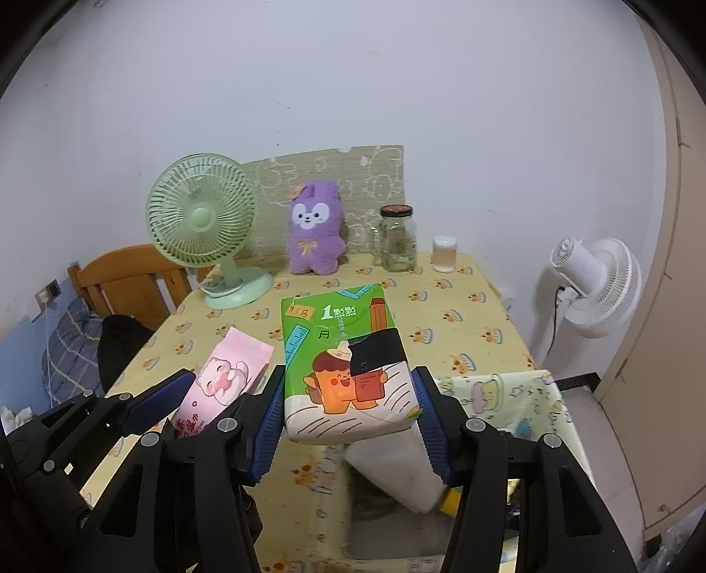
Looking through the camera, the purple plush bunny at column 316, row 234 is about 59cm away.
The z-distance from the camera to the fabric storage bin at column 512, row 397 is 20cm.
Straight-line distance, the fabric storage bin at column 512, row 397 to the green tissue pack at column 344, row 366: 19cm.
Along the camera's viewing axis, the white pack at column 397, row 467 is 17cm out.
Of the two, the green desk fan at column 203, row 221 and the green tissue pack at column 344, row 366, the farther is the green desk fan.
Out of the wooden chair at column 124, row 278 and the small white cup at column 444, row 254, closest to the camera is the small white cup.
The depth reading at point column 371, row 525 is 18cm.
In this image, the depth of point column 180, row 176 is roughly 36cm.
